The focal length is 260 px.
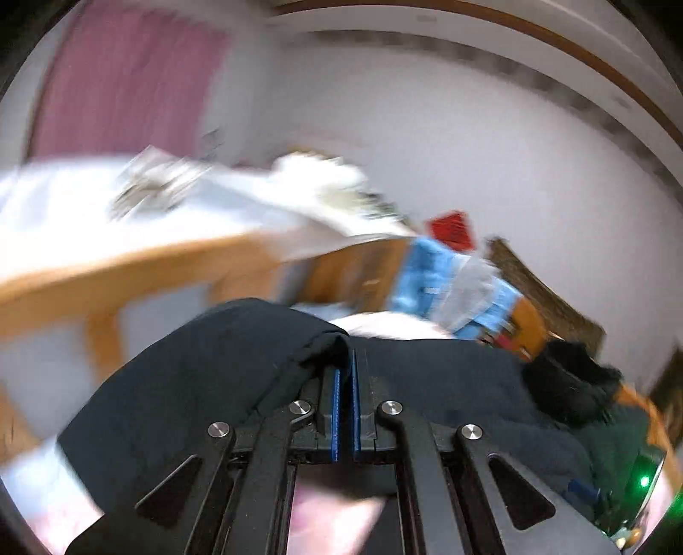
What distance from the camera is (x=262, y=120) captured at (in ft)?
7.90

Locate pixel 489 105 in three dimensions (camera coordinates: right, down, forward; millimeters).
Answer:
(1152, -1414, 1454)

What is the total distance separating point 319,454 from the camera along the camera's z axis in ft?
0.20

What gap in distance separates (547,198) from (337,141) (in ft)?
6.07

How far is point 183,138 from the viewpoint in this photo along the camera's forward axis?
6.329 feet

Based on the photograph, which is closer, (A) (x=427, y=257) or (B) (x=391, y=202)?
(A) (x=427, y=257)

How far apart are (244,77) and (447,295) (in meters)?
2.93

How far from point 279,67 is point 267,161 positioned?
4.098 feet

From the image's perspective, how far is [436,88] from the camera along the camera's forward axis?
1.60 metres

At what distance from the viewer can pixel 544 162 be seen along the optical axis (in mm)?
1371

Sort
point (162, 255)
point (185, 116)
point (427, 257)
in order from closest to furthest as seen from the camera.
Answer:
point (162, 255) → point (427, 257) → point (185, 116)

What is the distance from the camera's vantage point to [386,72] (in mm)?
1735

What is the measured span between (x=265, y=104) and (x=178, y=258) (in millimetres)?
2999

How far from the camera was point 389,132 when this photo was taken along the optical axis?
187.6 cm

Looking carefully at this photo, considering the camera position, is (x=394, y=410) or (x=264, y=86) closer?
(x=394, y=410)

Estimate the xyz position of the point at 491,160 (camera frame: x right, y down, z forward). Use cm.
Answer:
(111.8, -93.8, 157.6)

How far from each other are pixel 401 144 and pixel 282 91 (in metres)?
1.54

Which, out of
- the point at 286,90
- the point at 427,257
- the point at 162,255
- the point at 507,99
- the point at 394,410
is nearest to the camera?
the point at 394,410

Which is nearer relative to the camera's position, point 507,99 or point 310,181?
point 310,181

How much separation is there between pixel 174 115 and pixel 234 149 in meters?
0.91

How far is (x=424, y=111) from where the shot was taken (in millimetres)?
1704

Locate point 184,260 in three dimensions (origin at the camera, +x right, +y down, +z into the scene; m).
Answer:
(-0.187, -0.028, 0.261)

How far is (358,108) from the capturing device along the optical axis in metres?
1.93
